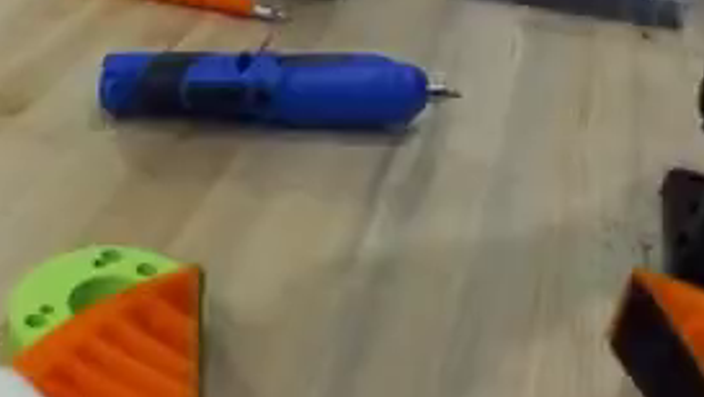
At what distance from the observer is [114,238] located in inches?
18.58

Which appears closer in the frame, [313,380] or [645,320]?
[645,320]

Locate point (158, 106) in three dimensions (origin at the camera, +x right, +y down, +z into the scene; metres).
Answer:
(-0.120, -0.057, 0.575)

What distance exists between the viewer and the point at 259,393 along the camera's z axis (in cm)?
39.7

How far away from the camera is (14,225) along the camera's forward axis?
46.6 cm

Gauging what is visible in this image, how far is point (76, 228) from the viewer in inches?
18.61

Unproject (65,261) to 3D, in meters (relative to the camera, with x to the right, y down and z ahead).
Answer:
(-0.131, 0.029, 0.417)

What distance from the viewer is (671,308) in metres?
0.189

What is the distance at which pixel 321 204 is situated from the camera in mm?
530

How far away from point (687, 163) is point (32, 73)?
1.409 feet

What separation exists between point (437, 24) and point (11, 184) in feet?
1.330

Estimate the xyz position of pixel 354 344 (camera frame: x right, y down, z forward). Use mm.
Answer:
(1, 67, 435)

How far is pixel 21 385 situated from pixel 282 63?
0.456 m

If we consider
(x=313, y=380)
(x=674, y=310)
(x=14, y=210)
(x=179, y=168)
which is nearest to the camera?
(x=674, y=310)

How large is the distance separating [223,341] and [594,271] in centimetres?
21.1

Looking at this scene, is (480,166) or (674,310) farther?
(480,166)

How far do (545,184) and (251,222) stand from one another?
0.190 m

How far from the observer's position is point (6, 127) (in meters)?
0.547

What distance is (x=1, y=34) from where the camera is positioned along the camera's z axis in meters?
0.659

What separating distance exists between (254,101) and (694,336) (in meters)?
0.418

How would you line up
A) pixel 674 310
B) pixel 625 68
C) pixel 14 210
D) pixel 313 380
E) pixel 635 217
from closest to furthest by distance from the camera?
pixel 674 310, pixel 313 380, pixel 14 210, pixel 635 217, pixel 625 68

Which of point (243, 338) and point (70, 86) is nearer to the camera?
point (243, 338)

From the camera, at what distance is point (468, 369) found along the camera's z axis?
436 millimetres
